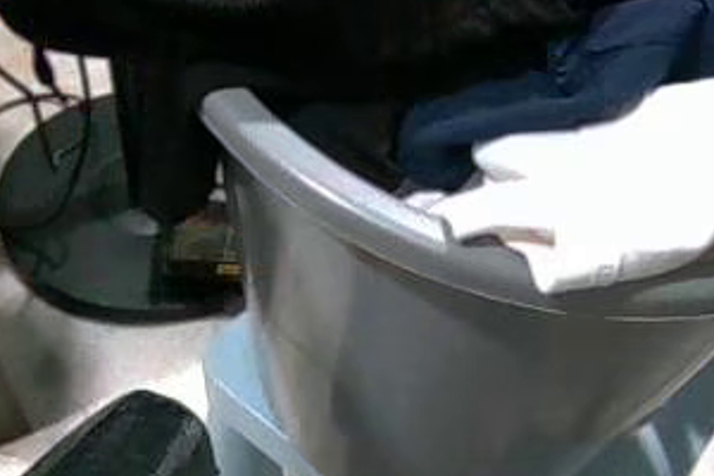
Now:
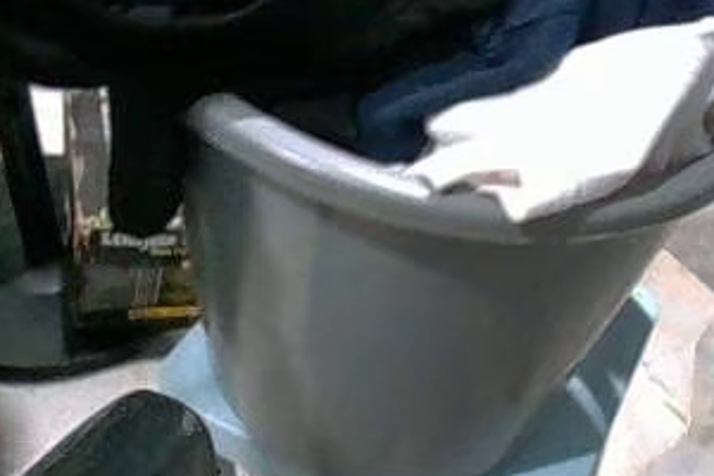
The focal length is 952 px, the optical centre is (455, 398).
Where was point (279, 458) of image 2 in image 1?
[310, 463]
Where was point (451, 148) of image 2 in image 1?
[495, 186]
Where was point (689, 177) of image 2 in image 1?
out of view
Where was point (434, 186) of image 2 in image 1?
[454, 234]
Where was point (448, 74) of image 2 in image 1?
[510, 97]
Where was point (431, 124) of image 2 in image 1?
[480, 154]
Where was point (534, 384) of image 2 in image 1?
[575, 445]
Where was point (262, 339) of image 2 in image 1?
[290, 346]
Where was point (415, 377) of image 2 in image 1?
[442, 419]
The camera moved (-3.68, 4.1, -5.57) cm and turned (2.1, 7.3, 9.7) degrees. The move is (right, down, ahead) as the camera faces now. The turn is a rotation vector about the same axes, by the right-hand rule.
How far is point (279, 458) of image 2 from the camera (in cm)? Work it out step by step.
In image 1: (310, 463)
Lens distortion: small
Corrected for the turn = (310, 463) rotated by (-2.1, -7.3, -9.7) degrees = (199, 535)
Shift in x = 199 - 279 = -80 px
Pixels from centre = 199 - 455 = -256 px
Depth = (focal length * move right - pixels from centre * move ahead) / shift = (952 * (-3.68) - (-256) * (-5.57)) / (-80) = (-3503.36 - 1425.92) / (-80) = -4929.28 / (-80) = 61.6 cm
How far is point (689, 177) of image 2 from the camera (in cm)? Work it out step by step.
In image 1: out of view, so can't triangulate
Depth ≈ 37.7 cm
